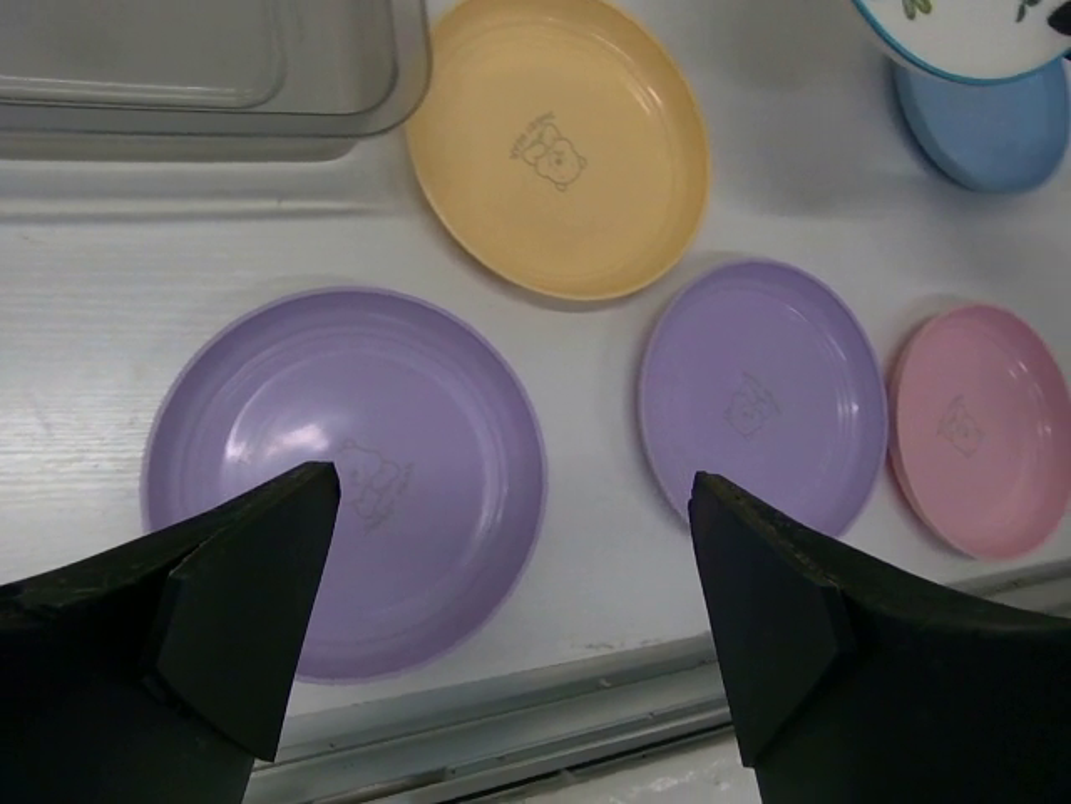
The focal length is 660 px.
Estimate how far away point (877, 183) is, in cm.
51.2
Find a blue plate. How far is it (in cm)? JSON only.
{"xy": [994, 138], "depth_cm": 55.7}
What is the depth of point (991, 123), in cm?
55.8
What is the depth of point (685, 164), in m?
0.435
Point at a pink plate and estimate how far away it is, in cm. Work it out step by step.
Position in the image: (979, 389)
Endpoints: (981, 305), (981, 556)
Span in the image = 556 - 305 = 251 px
Actual span ~ 20.0 cm
Depth = focal length * actual span / span in the image = 660 * 20.0 / 251 = 52.6 cm
